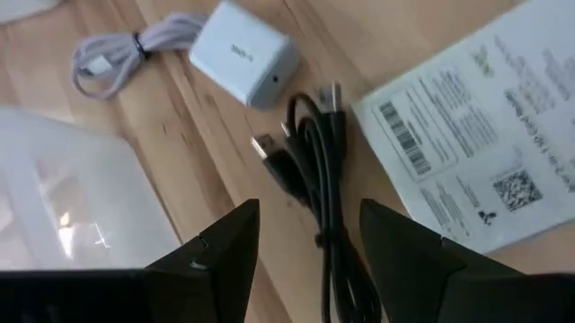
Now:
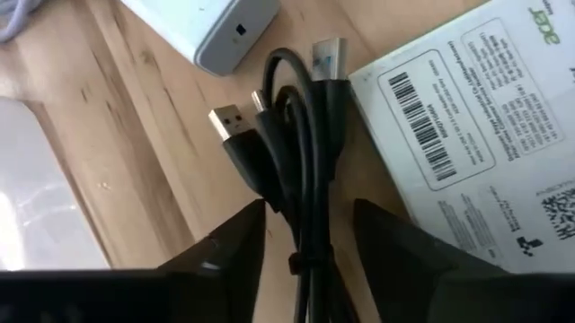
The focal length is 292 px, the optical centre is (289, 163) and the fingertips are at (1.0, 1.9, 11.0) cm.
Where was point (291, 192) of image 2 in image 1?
[313, 189]
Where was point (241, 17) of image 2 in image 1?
[276, 72]
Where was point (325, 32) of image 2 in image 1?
[334, 75]
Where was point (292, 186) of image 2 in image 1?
[313, 184]
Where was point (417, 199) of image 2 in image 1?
[406, 189]
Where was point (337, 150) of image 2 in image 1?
[346, 156]
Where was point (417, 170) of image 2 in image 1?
[403, 168]
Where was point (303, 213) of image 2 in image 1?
[322, 205]
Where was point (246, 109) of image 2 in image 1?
[278, 134]
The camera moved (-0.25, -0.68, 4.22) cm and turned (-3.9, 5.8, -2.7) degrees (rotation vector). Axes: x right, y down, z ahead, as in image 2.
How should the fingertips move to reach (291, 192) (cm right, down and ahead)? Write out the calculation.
In image 1: (313, 189)
Lens distortion: small
Without the rotation = (313, 189) rotated by (3.9, -5.8, 2.7) degrees = (283, 169)
Disparity in y = 169 − 192 = -23 px
Pixels from centre = 169 − 163 = 6 px
Depth = (focal length × move down − pixels from centre × move ahead) / disparity = (292 × (-0.68) − 6 × 4.22) / (-23) = (-198.56 − 25.32) / (-23) = -223.88 / (-23) = 9.7 cm
Right of the camera = (x − centre x) × depth / focal length = (291 − 289) × 9.7 / 292 = 0.1 cm
Down from the camera = (y − centre y) × depth / focal length = (192 − 163) × 9.7 / 292 = 1.0 cm
Offset = (right, down, depth) − fingertips = (0.1, 1.0, 9.7) − (1.0, 1.9, 11.0) = (-0.9, -0.9, -1.3) cm
Between the fingers? maybe
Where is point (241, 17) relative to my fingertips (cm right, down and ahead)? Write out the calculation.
In image 1: (276, 72)
Lens distortion: small
Without the rotation = (276, 72) rotated by (3.9, -5.8, 2.7) degrees = (250, 47)
Disparity in y = 47 − 17 = 30 px
Pixels from centre = 47 − 163 = -116 px
Depth = (focal length × move down − pixels from centre × move ahead) / disparity = (292 × (-0.68) − (-116) × 4.22) / 30 = (-198.56 − (-489.52)) / 30 = 290.96 / 30 = 9.7 cm
Right of the camera = (x − centre x) × depth / focal length = (241 − 289) × 9.7 / 292 = -1.6 cm
Down from the camera = (y − centre y) × depth / focal length = (17 − 163) × 9.7 / 292 = -4.8 cm
Offset = (right, down, depth) − fingertips = (-1.6, -4.8, 9.7) − (1.0, 1.9, 11.0) = (-2.6, -6.7, -1.3) cm
Between the fingers? no
